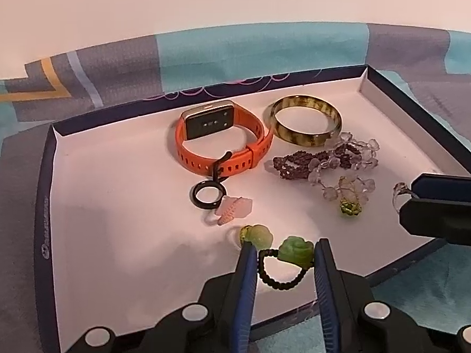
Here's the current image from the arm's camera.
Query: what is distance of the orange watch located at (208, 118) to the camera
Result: roughly 23.9 cm
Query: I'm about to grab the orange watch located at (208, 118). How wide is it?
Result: roughly 6.8 cm
